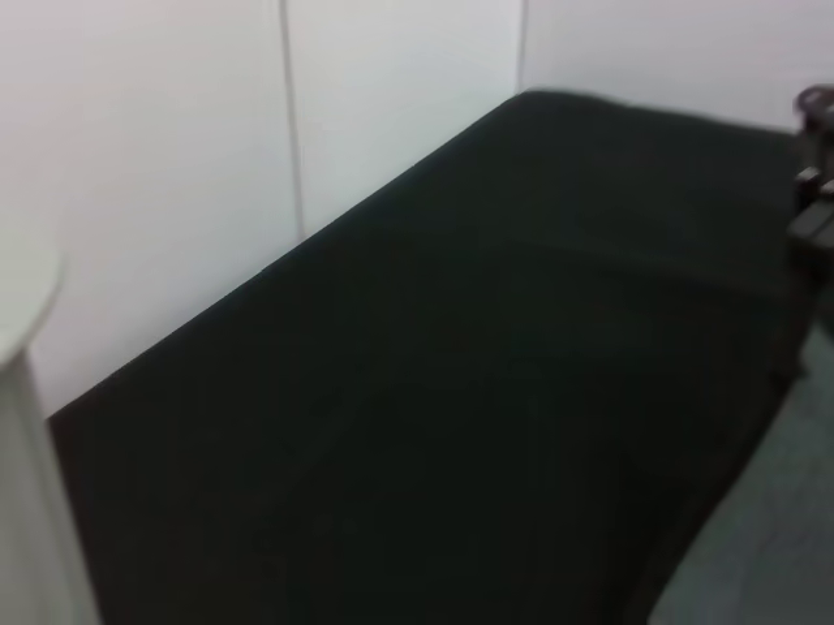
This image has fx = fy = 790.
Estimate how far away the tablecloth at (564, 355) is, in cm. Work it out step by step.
Physical size: about 36.3 cm
Edge pixels: (142, 355), (799, 355)
Apparent size = 799 - 142 = 657 px
Distance = focal length * physical size / apparent size = 790 * 36.3 / 657 = 43.6 cm
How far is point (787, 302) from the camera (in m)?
0.49
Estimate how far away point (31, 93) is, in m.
0.34
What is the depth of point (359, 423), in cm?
39.6
